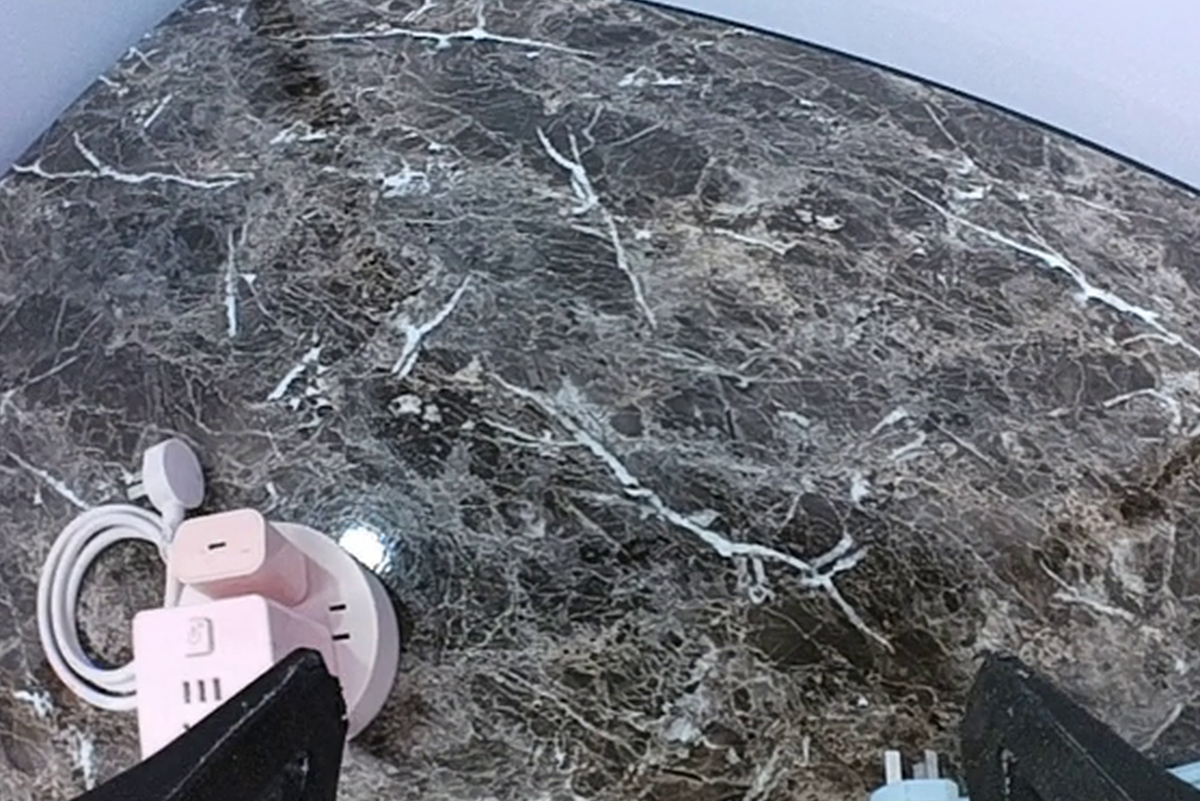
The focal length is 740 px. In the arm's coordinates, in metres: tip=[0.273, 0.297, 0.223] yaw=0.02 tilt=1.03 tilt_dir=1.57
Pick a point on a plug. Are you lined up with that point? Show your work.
Plug: at (229, 553)
Spot straight below the gripper: (646, 746)
Offset right in the picture ≈ -0.159 m
Offset up in the picture ≈ 0.055 m
Picture right, in the arm's axes = (cos(yaw), sin(yaw)) = (cos(0.02), sin(0.02)) = (1.000, 0.020)
Picture up, in the arm's axes = (-sin(yaw), cos(yaw)) = (-0.020, 1.000)
Move = offset right · picture right + offset up · picture up = -0.159 · (1.000, 0.020) + 0.055 · (-0.020, 1.000) = (-0.160, 0.052) m
Target = tip + move = (0.273, 0.297) + (-0.160, 0.052) = (0.113, 0.349) m
Length of the move = √((-0.160)² + 0.052²) = 0.168 m
Lined up (within 0.02 m)? 0.168 ≥ 0.02, so no
